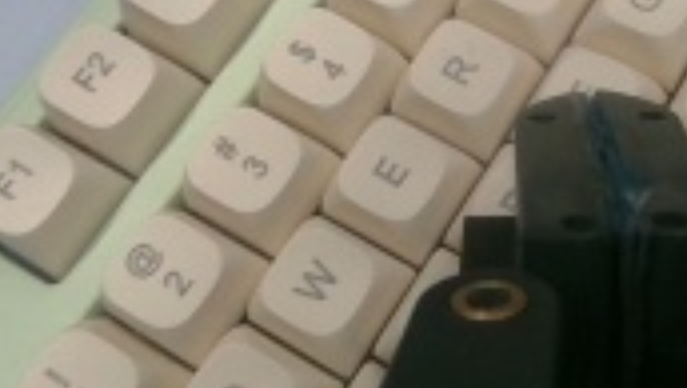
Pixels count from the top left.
nearer of the point at (x=677, y=142) and the point at (x=397, y=306): The point at (x=677, y=142).
the point at (x=269, y=30) → the point at (x=529, y=350) length: 89 mm.
lens-to-point at (x=237, y=362) distance: 122 mm.
nearest to cam (the point at (x=41, y=238)|the point at (x=529, y=350)): The point at (x=529, y=350).
the point at (x=269, y=30) vs the point at (x=573, y=246) nearer: The point at (x=573, y=246).
the point at (x=237, y=362) distance from the point at (x=573, y=246): 58 mm.
spatial distance the point at (x=677, y=142) to the point at (x=397, y=306): 48 mm.
